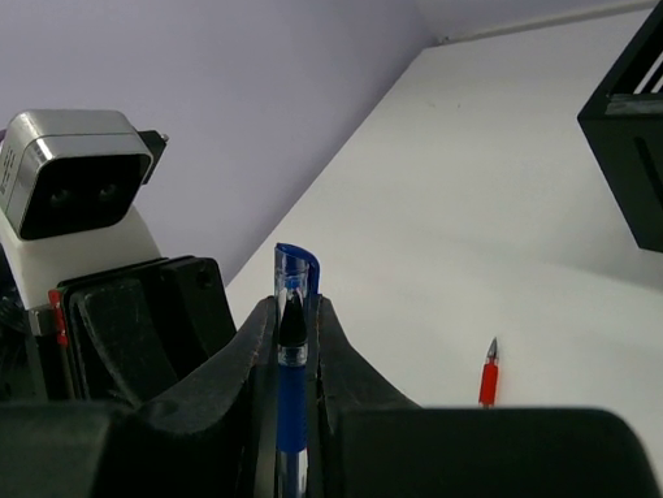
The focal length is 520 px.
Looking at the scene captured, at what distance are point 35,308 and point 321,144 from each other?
0.654 m

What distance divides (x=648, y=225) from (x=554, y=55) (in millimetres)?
316

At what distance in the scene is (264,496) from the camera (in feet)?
0.349

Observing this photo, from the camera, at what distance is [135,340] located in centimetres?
17.1

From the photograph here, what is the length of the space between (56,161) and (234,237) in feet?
1.974

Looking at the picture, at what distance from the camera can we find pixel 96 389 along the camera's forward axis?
168mm

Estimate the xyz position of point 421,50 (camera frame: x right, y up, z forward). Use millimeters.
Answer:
(149, 329, 852)

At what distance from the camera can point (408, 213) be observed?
0.565 meters

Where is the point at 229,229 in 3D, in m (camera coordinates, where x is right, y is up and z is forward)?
(-0.148, 0.028, 0.743)

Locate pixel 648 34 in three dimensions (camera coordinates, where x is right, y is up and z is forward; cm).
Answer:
(18.8, 12.7, 30.8)

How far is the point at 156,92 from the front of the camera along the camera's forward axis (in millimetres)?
652

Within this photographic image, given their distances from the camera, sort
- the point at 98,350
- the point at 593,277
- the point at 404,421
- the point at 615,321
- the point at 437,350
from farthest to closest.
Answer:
the point at 437,350 → the point at 593,277 → the point at 615,321 → the point at 98,350 → the point at 404,421

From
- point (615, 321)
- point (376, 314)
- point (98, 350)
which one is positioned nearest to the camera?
point (98, 350)

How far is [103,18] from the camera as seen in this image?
602 millimetres

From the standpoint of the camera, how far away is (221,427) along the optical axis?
0.064 m

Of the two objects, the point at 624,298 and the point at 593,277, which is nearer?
the point at 624,298

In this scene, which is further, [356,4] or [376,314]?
[356,4]

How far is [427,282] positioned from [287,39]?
43.9cm

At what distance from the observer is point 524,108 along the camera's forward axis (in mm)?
555

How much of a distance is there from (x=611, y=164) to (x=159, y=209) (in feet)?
1.793

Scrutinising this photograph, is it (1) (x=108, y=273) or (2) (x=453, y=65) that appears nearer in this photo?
(1) (x=108, y=273)

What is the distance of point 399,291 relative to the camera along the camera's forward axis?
49.7cm

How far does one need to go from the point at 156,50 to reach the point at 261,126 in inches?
6.80
